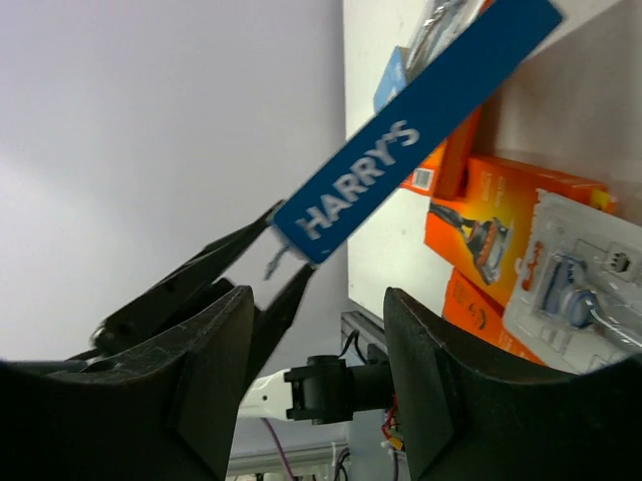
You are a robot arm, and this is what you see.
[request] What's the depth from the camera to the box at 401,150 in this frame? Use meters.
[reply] 0.192 m
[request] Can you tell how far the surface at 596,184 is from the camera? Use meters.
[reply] 0.229 m
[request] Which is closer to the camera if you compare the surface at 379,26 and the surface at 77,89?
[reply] The surface at 379,26
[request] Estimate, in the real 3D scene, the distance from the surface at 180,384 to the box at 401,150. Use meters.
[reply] 0.152 m
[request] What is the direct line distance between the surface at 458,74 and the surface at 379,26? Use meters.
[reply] 0.478 m
